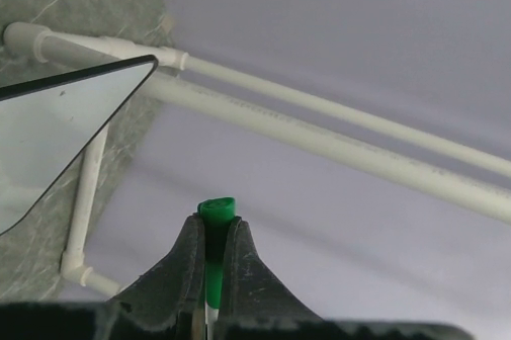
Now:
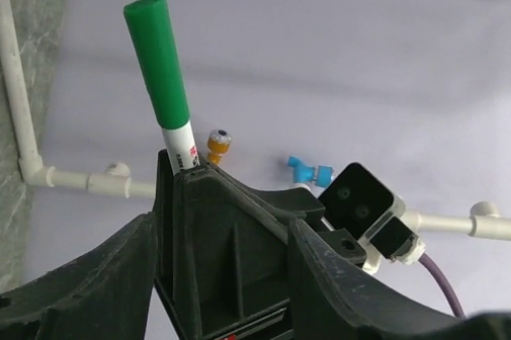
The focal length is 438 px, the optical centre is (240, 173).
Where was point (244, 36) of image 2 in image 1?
[300, 192]
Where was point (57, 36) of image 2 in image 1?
[134, 150]
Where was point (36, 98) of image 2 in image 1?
[98, 199]
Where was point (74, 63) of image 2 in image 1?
[140, 175]
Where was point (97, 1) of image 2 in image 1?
[178, 128]
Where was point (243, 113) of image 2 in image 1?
[281, 264]
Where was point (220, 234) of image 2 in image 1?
moved
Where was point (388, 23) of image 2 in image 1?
[438, 216]
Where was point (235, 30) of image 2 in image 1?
[293, 185]
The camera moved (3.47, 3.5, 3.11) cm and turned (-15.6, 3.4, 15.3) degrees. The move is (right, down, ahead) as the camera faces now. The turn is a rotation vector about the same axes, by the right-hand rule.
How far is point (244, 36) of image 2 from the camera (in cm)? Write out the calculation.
Same point in image 1: (300, 192)
Lens distortion: small
Without the rotation = (300, 192) rotated by (15.6, -3.4, -15.3) degrees = (262, 59)
Shift in y = 59 − 36 = 23 px
Pixels from centre = 59 − 173 = -114 px
Depth = (focal length × move down − pixels from centre × move ahead) / shift = (438 × 3.5 − (-114) × 3.11) / 23 = (1533 − (-354.54)) / 23 = 1887.54 / 23 = 82.1 cm
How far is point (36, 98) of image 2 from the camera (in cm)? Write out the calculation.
Same point in image 1: (98, 199)
Lens distortion: small
Without the rotation = (98, 199) rotated by (15.6, -3.4, -15.3) degrees = (64, 121)
Shift in x = 64 − 36 = 28 px
Pixels from centre = 64 − 240 = -176 px
Depth = (focal length × move right − pixels from centre × move ahead) / shift = (438 × 3.47 − (-176) × 3.11) / 28 = (1519.86 − (-547.36)) / 28 = 2067.22 / 28 = 73.8 cm
